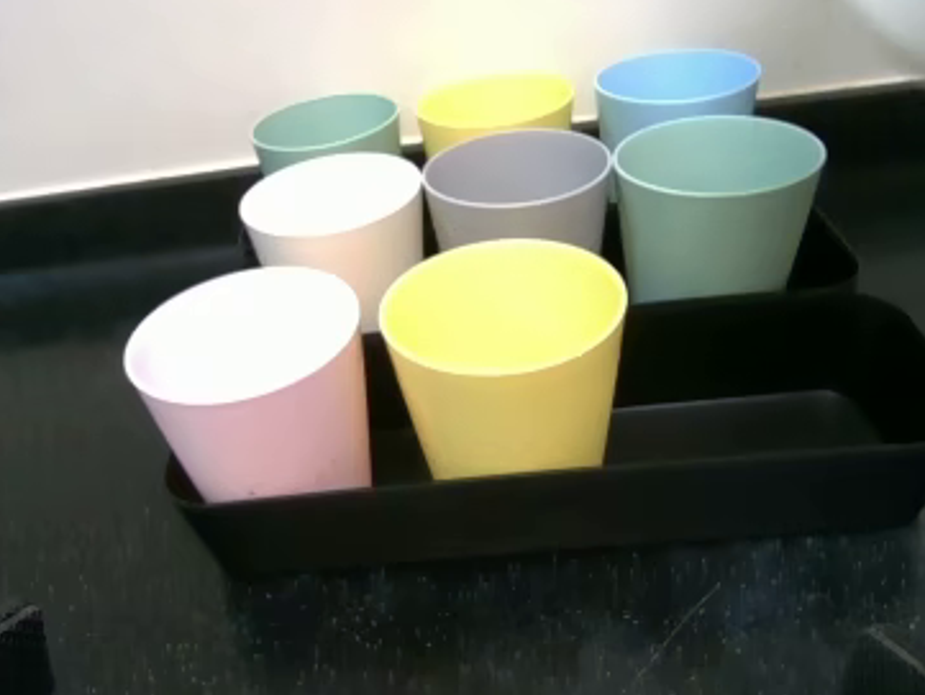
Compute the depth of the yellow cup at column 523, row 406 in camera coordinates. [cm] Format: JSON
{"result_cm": 25.6}

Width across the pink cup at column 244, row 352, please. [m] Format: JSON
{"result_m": 0.071}

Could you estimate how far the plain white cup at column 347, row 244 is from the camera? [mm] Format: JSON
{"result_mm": 340}

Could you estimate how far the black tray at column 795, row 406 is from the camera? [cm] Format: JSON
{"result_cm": 33.1}

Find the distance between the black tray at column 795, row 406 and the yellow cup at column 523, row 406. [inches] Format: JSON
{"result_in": 5.6}

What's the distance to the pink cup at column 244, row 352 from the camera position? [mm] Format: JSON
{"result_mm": 312}

